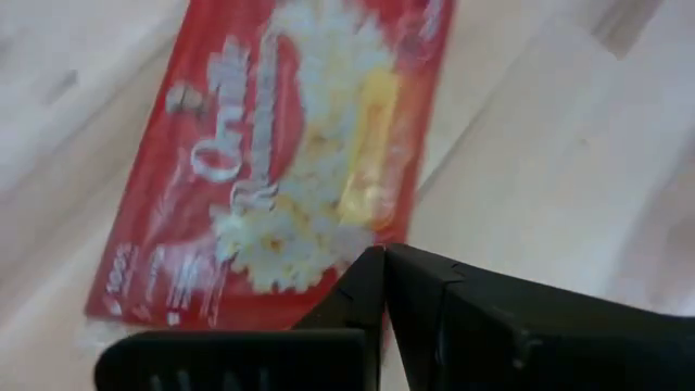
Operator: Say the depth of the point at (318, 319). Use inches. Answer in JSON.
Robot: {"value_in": 2.4}
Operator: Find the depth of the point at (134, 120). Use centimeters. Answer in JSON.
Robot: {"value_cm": 14.1}
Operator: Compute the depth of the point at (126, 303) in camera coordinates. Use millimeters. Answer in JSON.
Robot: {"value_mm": 125}
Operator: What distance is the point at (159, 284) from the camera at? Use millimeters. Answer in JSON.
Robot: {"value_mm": 128}
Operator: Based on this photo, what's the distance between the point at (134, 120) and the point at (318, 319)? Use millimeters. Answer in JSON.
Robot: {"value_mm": 125}
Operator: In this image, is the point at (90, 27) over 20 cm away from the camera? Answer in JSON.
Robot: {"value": false}
